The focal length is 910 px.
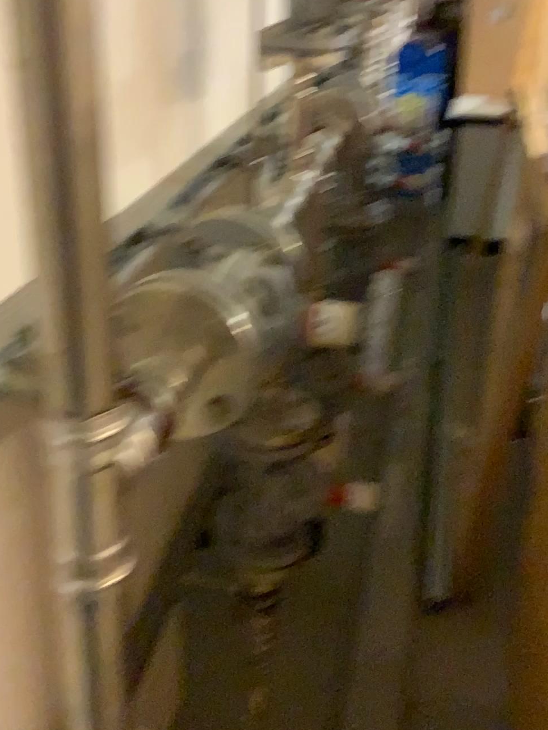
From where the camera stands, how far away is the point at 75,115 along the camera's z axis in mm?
687

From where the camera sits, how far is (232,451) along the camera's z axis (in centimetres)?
144

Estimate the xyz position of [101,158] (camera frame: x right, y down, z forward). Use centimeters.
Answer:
(-19, -22, 96)

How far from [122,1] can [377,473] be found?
6.02 feet

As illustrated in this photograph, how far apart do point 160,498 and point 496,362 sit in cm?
100

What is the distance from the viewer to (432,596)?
2474 mm

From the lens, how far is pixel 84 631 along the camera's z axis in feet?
4.09

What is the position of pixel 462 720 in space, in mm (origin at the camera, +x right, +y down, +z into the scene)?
(423, 795, 2101)

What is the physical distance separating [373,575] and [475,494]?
0.34m

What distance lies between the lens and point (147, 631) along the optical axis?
1.57 meters

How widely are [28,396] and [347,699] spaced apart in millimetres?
1438

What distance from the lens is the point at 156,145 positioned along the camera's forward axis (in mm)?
1400

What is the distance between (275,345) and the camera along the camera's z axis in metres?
0.98

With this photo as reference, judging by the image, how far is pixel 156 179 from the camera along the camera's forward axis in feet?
4.65

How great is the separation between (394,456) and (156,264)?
1.94 m

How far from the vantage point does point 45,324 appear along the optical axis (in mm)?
718

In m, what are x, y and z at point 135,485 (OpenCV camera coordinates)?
(-0.22, 0.19, 1.43)
